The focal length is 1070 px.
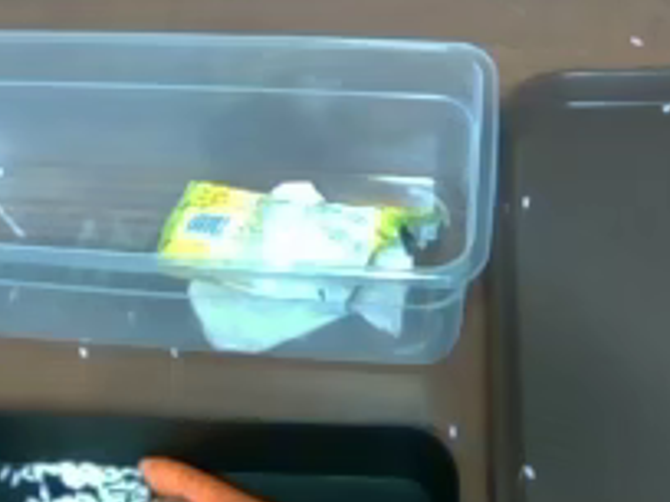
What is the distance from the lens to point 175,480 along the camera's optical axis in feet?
1.578

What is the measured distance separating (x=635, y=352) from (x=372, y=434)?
134 mm

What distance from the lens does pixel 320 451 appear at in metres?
0.499

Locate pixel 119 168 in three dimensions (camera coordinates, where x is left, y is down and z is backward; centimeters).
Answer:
(12.2, -4.6, -59.8)

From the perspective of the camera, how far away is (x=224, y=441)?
504 mm

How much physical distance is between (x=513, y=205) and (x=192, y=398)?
0.645ft

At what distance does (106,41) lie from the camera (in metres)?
0.533

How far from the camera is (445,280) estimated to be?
0.445 metres

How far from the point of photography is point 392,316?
0.489m

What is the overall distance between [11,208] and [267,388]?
0.632 ft

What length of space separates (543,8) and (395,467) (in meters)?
0.307

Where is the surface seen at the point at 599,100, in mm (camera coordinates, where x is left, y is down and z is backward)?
(-145, -84, -605)

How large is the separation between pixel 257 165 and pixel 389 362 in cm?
13.4

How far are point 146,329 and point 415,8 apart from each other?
0.269 meters

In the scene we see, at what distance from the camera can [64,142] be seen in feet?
1.948

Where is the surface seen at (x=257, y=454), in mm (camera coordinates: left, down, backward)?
(37, 96, -503)

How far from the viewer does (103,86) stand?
0.556 m

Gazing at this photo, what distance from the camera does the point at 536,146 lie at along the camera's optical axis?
59.2 centimetres
